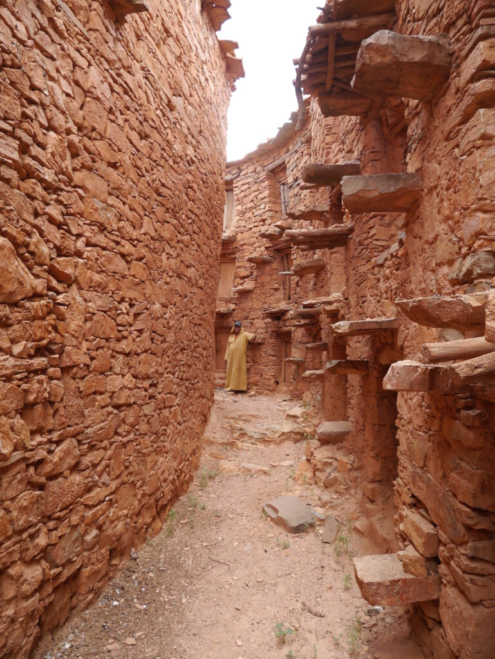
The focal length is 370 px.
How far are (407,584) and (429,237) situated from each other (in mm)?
2280

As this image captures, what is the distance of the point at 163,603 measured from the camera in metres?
2.94

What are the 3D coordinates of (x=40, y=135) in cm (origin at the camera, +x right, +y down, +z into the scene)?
(-115, -108, 207)

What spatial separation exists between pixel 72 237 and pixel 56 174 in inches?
14.8

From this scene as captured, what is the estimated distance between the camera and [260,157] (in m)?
12.4

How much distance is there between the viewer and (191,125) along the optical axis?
14.6 ft

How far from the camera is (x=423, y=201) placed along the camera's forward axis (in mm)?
2744

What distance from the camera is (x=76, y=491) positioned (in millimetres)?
2455

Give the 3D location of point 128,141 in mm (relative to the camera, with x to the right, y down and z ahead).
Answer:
(-963, -1517, 3016)

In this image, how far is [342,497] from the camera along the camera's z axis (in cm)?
492

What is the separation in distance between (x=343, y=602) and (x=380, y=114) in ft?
16.8

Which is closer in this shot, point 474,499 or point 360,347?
point 474,499

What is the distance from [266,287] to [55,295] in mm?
9846

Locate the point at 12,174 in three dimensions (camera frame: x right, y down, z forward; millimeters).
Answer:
(-1178, -780, 1870)

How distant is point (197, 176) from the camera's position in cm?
471

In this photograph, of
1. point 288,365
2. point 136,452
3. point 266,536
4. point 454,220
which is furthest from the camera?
point 288,365

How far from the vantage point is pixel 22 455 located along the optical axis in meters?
1.99

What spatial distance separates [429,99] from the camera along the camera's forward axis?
2.60 meters

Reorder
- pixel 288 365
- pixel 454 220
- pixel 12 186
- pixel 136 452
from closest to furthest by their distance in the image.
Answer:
1. pixel 12 186
2. pixel 454 220
3. pixel 136 452
4. pixel 288 365

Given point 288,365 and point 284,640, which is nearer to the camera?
point 284,640

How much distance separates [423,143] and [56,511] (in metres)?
3.51

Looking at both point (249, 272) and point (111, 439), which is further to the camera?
point (249, 272)

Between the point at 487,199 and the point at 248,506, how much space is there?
420cm
